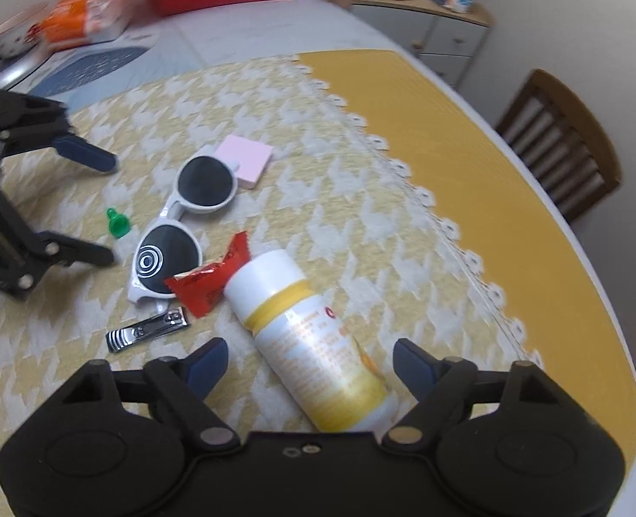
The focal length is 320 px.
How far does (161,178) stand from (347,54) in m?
0.305

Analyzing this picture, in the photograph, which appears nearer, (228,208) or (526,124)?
(228,208)

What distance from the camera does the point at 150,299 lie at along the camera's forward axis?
183 mm

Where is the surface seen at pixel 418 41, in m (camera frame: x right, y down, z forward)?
(0.264, -0.565, 0.665)

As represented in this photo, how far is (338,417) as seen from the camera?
0.138m

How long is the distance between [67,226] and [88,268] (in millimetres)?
47

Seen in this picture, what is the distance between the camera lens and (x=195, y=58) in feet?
1.046

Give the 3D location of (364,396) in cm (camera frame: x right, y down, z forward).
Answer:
(2.2, 6.5, 14.1)

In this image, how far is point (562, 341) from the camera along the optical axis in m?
0.232

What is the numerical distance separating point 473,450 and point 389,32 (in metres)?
0.795

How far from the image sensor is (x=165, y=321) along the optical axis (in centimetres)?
17.3

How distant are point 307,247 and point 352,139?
0.127 meters

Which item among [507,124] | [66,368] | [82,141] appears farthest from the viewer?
[507,124]

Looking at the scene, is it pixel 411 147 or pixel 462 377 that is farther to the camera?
pixel 411 147

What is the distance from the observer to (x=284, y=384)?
163mm

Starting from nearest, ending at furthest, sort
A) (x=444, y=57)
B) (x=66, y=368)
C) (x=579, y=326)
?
1. (x=66, y=368)
2. (x=579, y=326)
3. (x=444, y=57)

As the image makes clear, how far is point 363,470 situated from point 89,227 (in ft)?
0.786

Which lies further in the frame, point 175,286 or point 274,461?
point 175,286

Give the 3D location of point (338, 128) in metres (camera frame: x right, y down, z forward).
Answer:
(0.019, -0.125, 0.289)

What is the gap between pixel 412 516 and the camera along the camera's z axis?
36mm

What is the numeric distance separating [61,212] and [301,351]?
0.219 meters

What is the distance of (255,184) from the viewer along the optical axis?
23.2 cm

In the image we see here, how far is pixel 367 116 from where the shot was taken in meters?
0.307
